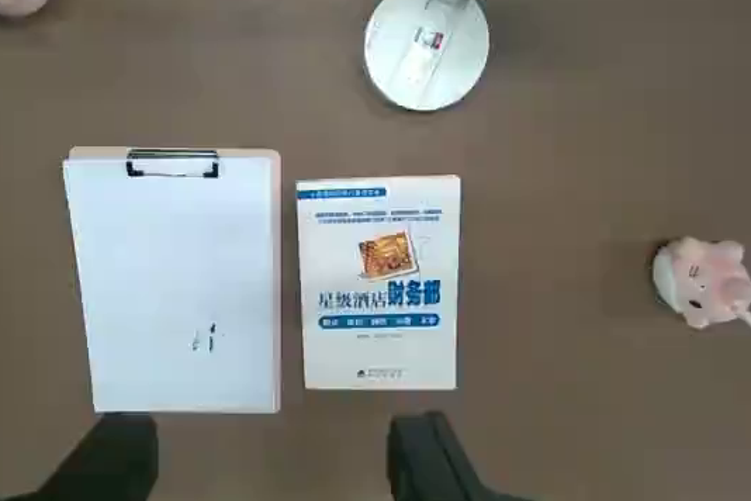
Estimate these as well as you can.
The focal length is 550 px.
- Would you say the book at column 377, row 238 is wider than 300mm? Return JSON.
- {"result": false}
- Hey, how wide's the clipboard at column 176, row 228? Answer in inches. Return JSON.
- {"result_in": 8.8}
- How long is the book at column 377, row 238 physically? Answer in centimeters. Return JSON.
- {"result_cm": 24.1}
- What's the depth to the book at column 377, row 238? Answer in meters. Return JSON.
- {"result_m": 0.576}
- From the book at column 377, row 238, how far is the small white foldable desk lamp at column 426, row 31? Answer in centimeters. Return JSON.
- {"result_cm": 20.8}
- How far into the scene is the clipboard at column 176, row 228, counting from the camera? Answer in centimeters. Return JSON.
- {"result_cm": 58.3}
